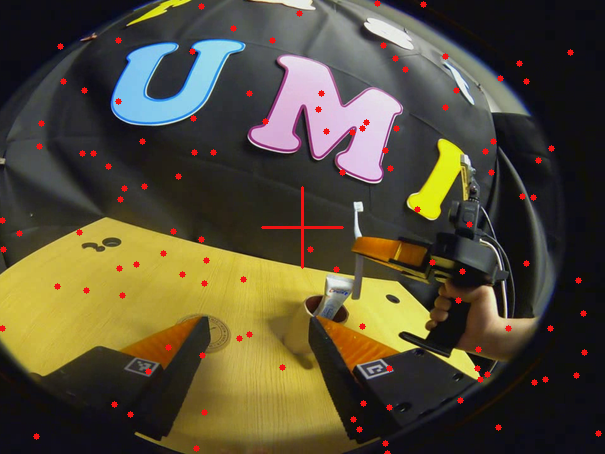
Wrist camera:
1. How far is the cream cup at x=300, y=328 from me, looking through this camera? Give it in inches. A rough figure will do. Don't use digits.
eleven inches
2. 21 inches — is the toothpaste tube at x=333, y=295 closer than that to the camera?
yes
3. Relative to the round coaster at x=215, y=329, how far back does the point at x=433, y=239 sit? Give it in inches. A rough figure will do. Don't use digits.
fifteen inches
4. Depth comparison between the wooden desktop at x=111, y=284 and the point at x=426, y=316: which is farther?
the point at x=426, y=316
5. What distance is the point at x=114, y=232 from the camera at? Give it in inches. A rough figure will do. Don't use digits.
fifteen inches
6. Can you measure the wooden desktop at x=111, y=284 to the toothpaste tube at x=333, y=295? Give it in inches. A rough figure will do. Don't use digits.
fifteen inches
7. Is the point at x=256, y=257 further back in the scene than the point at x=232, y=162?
yes
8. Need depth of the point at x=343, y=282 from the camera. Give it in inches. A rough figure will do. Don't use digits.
eleven inches
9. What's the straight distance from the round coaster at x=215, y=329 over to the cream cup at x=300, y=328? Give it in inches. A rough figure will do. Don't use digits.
six inches
